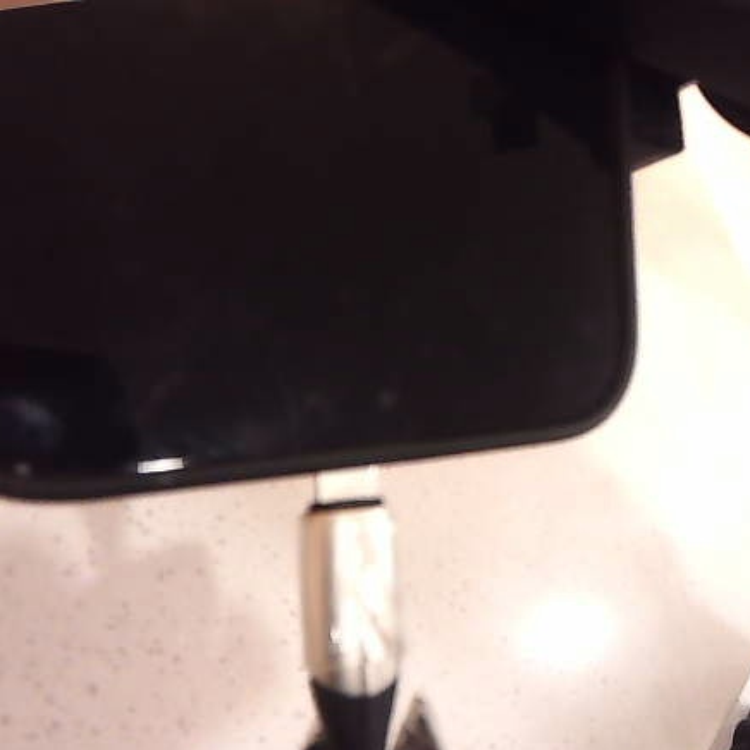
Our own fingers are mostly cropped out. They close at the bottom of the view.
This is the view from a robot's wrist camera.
What's the planar correction from the current tool axis to the black phone, in cm? -> 1.4 centimeters to the left and 5.8 centimeters up, then it's aligned.
How far back from the lens is the black phone, in cm? -> Maybe 7.4 centimeters.
